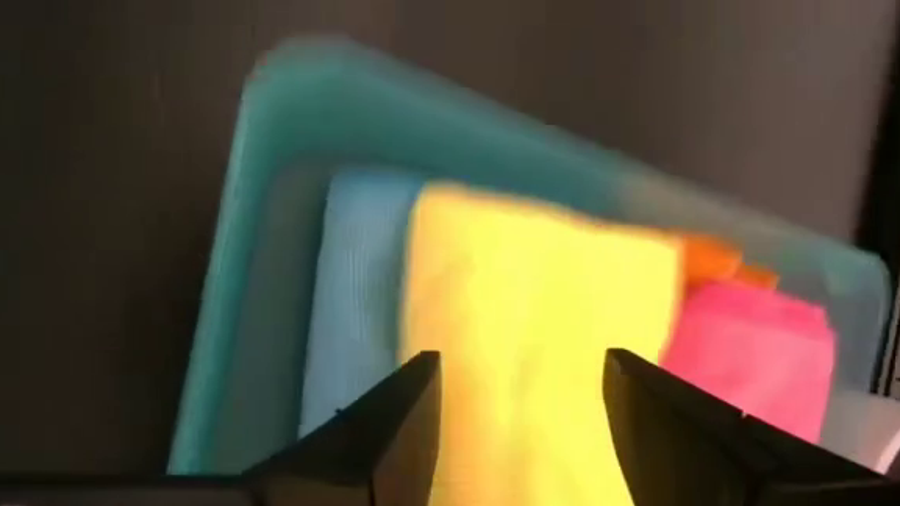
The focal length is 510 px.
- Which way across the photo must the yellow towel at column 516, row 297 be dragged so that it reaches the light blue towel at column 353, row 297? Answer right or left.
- left
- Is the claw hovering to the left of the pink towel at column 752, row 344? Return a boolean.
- true
